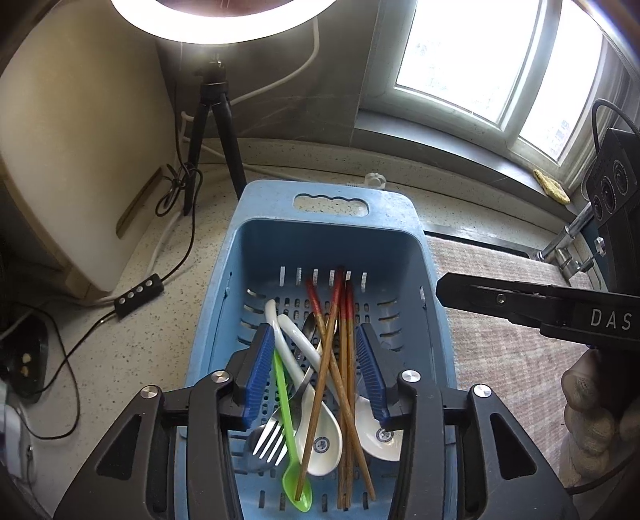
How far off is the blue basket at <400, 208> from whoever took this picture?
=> around 24.1 centimetres
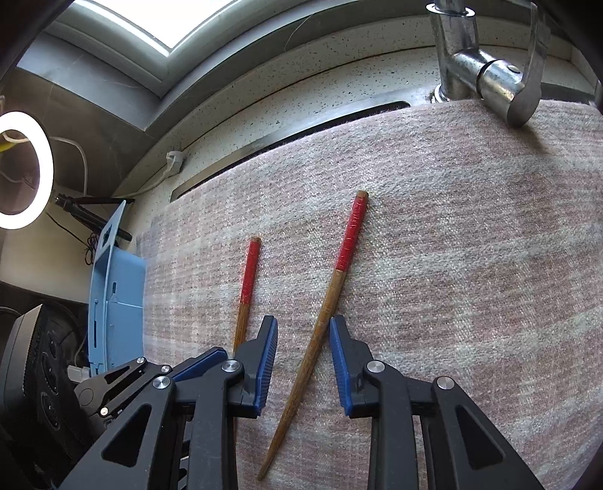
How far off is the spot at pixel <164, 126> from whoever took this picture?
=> around 30.4 centimetres
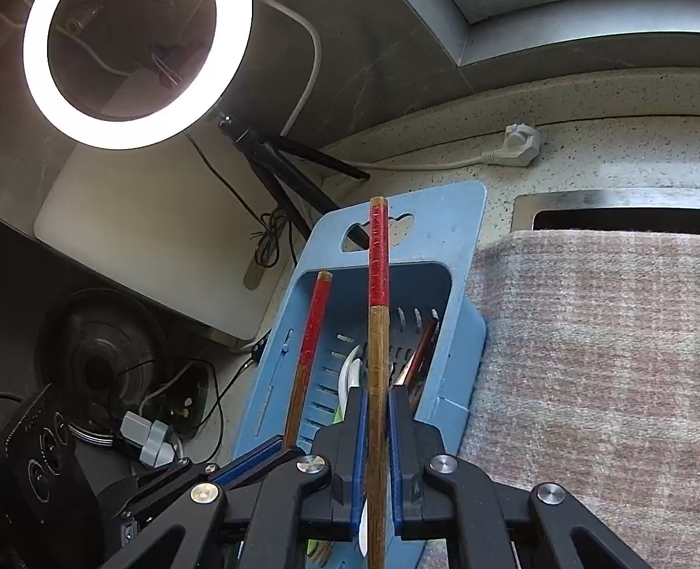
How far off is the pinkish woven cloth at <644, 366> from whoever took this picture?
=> around 13.2 centimetres
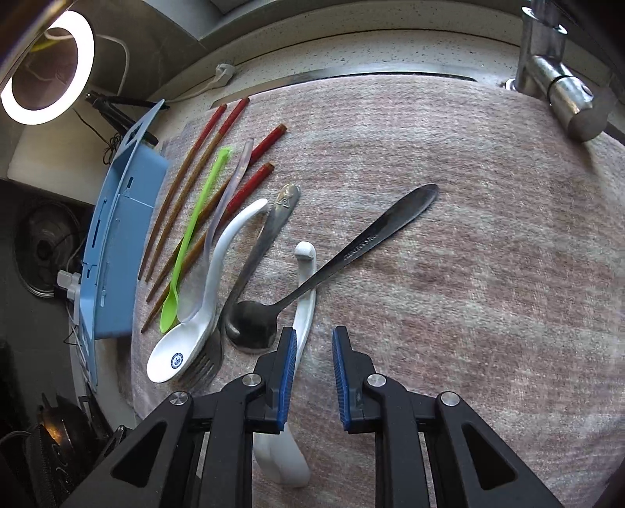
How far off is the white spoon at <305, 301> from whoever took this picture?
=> around 13.5 centimetres
